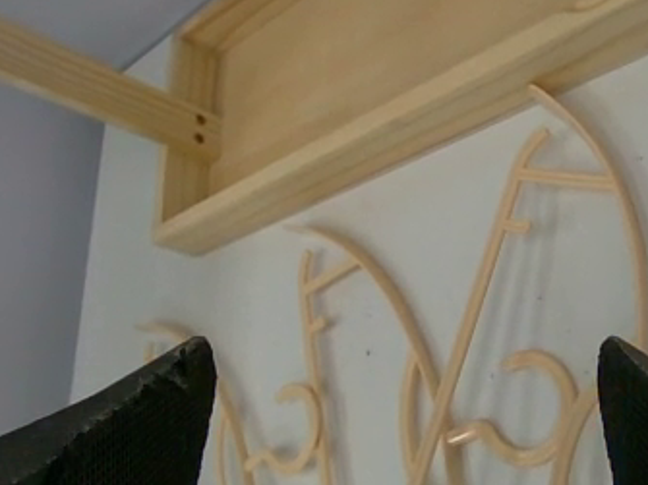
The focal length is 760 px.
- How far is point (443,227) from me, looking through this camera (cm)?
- I'd estimate 51.1 centimetres.
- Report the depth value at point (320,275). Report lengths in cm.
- About 59.8 centimetres from the camera.
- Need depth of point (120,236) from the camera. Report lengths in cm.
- It's about 88.8 centimetres away.
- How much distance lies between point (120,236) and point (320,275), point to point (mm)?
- About 368 millimetres.
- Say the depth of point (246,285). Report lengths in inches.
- I'd estimate 26.5 inches.
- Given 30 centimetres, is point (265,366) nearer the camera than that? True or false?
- False.
